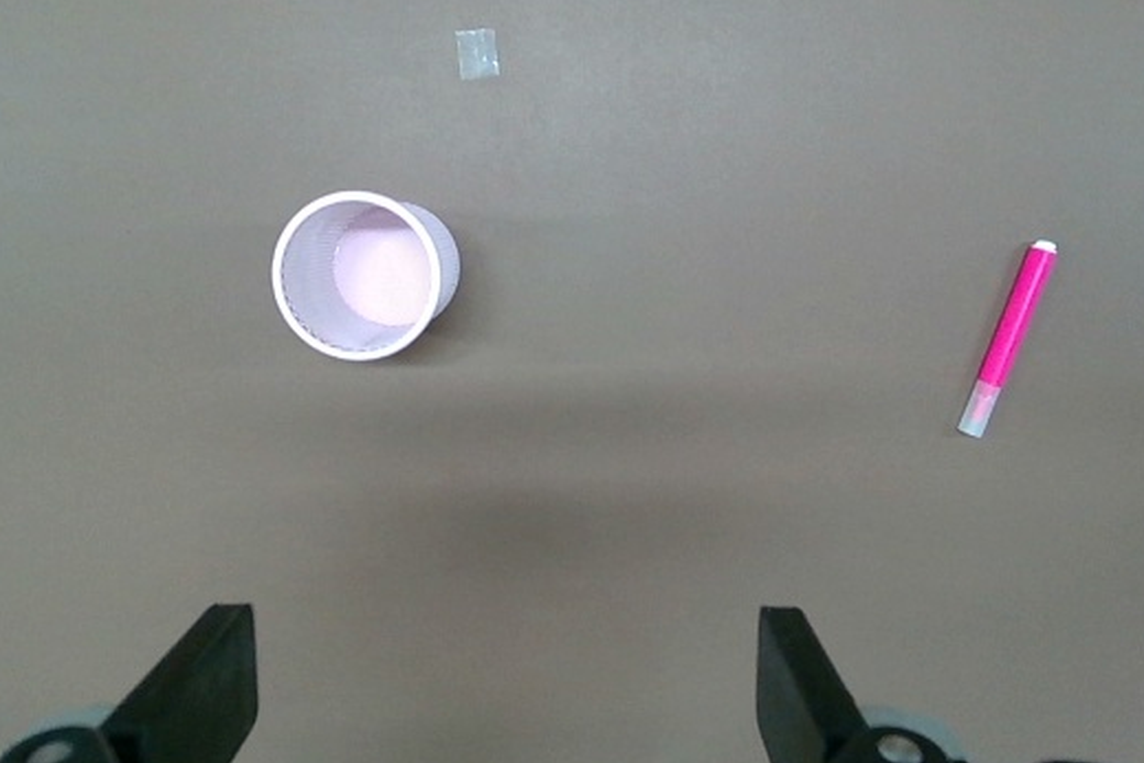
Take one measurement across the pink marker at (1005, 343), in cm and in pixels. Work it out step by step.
Real size ≈ 12.8 cm
Opposite edges: (970, 433), (1046, 243)
Size in the image = √((1046 - 970)² + (433 - 243)²) = 205 px
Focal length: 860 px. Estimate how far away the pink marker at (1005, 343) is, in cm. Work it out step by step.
Depth = focal length · real size / size in the image = 860 · 12.8 / 205 = 53.7 cm
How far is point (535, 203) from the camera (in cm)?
53.3
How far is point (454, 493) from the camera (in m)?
0.556
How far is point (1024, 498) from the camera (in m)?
0.553
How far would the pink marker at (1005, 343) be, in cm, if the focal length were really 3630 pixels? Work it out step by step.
Depth = focal length · real size / size in the image = 3630 · 12.8 / 205 = 226.7 cm
